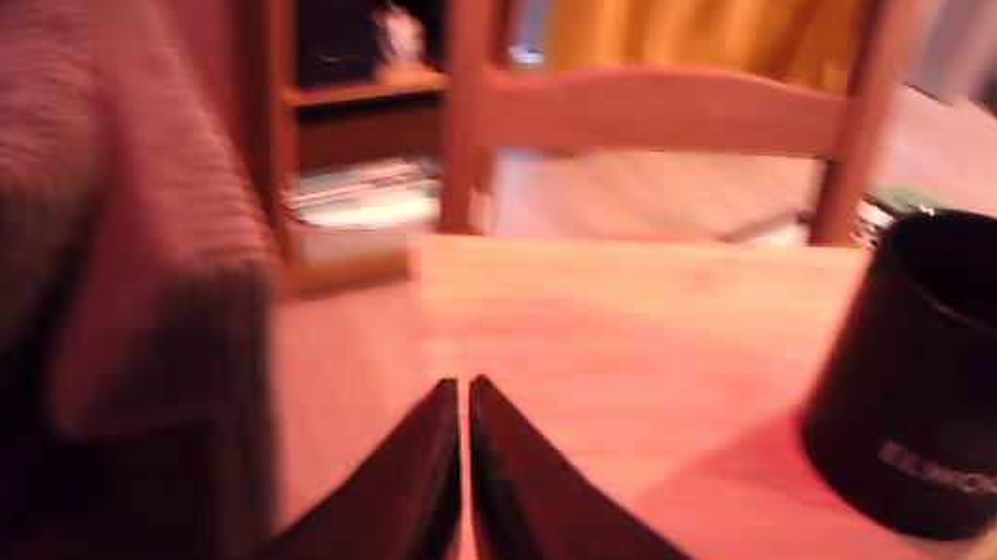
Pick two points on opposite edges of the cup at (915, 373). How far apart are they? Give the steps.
Physical size ≈ 12.0 cm
Edge pixels: (915, 215), (915, 534)
Size in pixels = 534 − 215 = 319 px
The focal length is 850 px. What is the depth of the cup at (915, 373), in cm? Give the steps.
Depth = focal length × physical size / size in pixels = 850 × 12.0 / 319 = 32.0 cm
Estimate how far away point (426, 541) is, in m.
0.086
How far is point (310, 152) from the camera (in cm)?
145.6
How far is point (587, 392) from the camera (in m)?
0.375
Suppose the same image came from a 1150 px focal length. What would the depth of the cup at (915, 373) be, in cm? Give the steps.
Depth = focal length × physical size / size in pixels = 1150 × 12.0 / 319 = 43.3 cm
